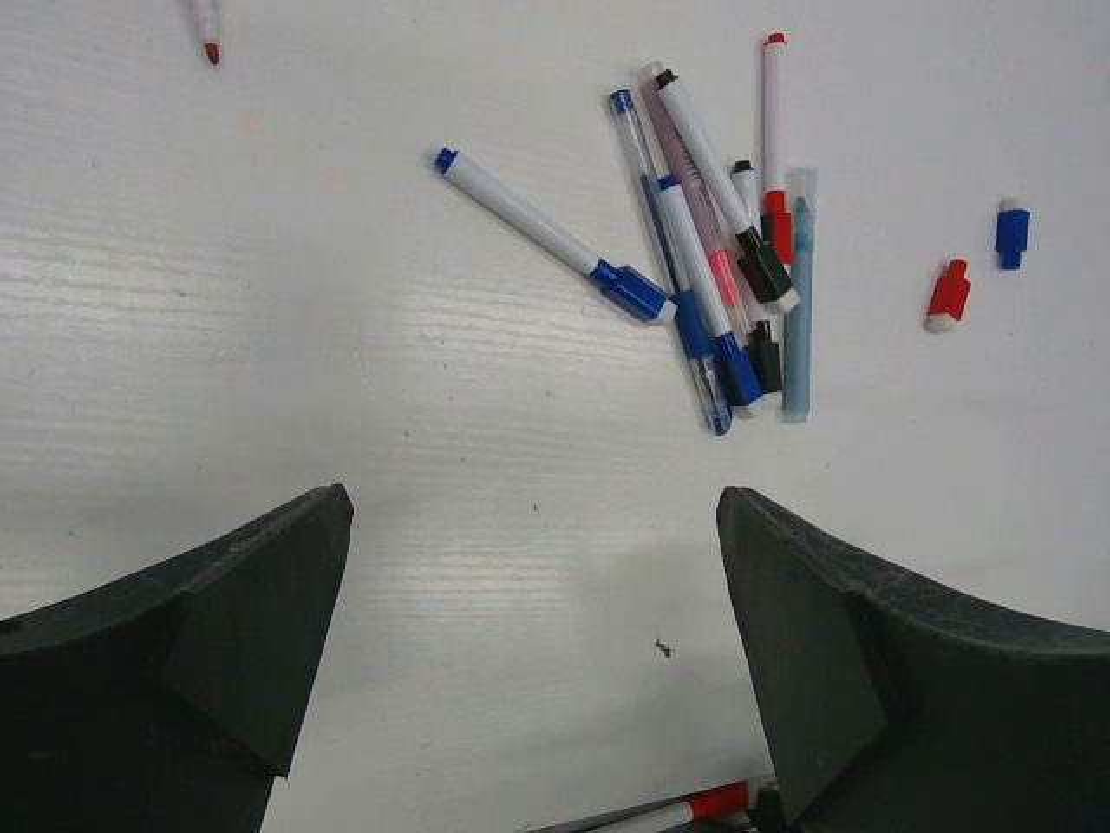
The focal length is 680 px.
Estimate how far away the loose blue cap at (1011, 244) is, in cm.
38.4
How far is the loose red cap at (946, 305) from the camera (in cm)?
36.2
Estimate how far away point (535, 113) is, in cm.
25.8
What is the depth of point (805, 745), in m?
0.102
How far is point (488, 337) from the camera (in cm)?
25.5
